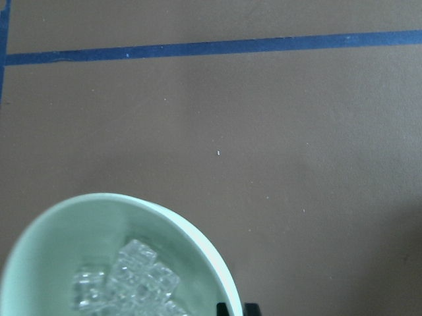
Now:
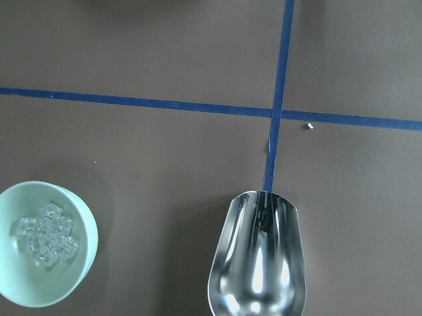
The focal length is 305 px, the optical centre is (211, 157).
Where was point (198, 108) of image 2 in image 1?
[394, 40]
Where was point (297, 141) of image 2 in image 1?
out of view
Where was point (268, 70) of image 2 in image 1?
out of view
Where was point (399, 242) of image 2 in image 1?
out of view
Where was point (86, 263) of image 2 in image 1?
out of view
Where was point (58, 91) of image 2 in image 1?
[137, 46]
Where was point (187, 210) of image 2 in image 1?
[409, 218]
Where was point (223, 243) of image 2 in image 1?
out of view
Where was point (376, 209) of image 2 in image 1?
out of view
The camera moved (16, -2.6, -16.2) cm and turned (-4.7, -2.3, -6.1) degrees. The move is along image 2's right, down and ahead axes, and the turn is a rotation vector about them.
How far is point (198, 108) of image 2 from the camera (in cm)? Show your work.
In image 1: (394, 40)
Lens distortion: small
Corrected for the turn = (394, 40) rotated by (4.7, 2.3, 6.1) degrees = (431, 29)
Parallax in x = 431 - 198 = 233 px
Pixels from centre = 431 - 211 = 220 px
Depth = (focal length * move right - pixels from centre * move ahead) / parallax = (305 * 16 - 220 * (-16.2)) / 233 = (4880 - (-3564)) / 233 = 8444 / 233 = 36.2 cm
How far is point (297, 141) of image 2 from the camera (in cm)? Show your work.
In image 1: out of view, so can't triangulate
Depth: about 33.9 cm
